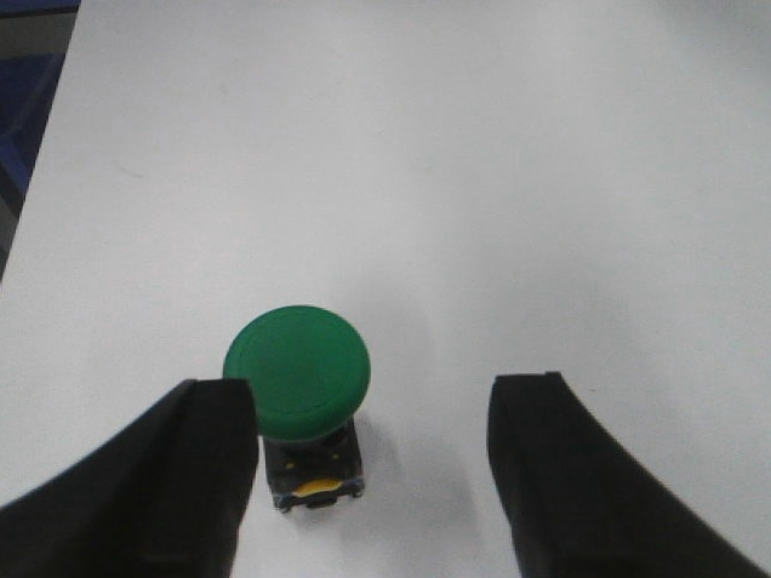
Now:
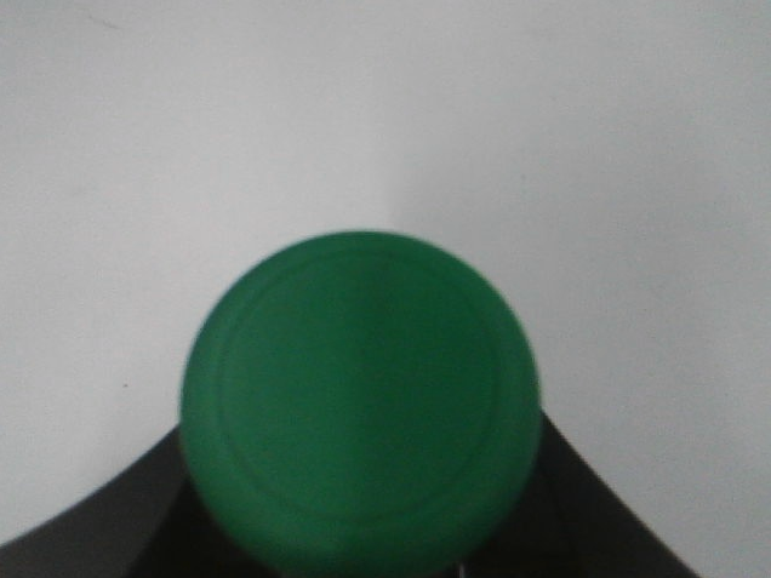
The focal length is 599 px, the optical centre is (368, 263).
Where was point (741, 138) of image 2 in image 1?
[566, 221]
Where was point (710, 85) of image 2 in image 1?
[548, 187]
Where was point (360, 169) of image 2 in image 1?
[320, 249]
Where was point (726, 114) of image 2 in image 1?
[557, 206]
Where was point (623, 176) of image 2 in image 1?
[490, 248]
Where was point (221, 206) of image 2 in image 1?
[229, 277]
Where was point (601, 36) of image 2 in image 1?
[477, 157]
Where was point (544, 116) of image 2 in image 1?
[440, 211]
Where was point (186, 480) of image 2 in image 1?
on the gripper
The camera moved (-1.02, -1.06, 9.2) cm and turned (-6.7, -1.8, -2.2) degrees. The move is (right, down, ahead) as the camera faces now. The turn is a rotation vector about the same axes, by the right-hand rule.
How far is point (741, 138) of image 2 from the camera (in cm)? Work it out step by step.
Match in image 1: (566, 221)
Lens distortion: small
Corrected for the turn = (566, 221) rotated by (6.7, 1.8, 2.2) degrees = (593, 157)
Parallax in x = 593 - 741 = -148 px
Pixels from centre = 593 - 368 = 225 px
Depth = (focal length * move right - pixels from centre * move ahead) / parallax = (599 * (-1.02) - 225 * 9.2) / (-148) = (-610.98 - 2070) / (-148) = -2680.98 / (-148) = 18.1 cm
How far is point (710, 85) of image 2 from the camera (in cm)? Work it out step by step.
Match in image 1: (548, 187)
Lens distortion: small
Corrected for the turn = (548, 187) rotated by (6.7, 1.8, 2.2) degrees = (577, 121)
Parallax in x = 577 - 710 = -133 px
Pixels from centre = 577 - 368 = 209 px
Depth = (focal length * move right - pixels from centre * move ahead) / parallax = (599 * (-1.02) - 209 * 9.2) / (-133) = (-610.98 - 1922.8) / (-133) = -2533.78 / (-133) = 19.1 cm
